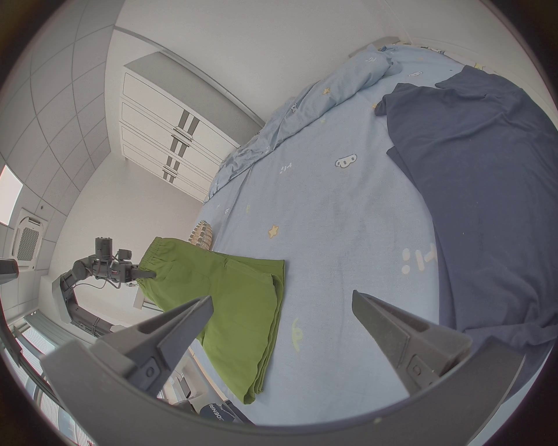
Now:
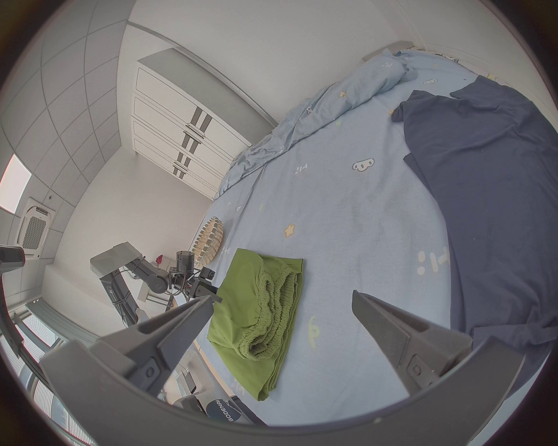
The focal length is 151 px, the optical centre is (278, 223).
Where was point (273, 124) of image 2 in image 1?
[261, 124]
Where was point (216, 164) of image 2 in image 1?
[206, 166]
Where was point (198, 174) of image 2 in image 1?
[188, 177]
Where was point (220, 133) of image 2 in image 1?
[208, 136]
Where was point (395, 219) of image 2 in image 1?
[378, 215]
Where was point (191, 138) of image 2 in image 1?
[179, 142]
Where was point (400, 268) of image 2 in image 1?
[383, 267]
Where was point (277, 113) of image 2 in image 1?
[265, 113]
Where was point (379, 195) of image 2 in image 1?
[361, 191]
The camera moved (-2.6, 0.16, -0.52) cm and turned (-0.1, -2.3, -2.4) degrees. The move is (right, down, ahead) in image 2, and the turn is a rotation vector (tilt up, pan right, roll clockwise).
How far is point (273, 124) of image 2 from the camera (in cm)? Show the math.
Same point in image 1: (261, 124)
Lens distortion: too large to triangulate
Depth ≈ 159.5 cm
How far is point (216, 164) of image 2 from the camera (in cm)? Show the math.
Same point in image 1: (206, 166)
Lens distortion: too large to triangulate
Depth ≈ 174.3 cm
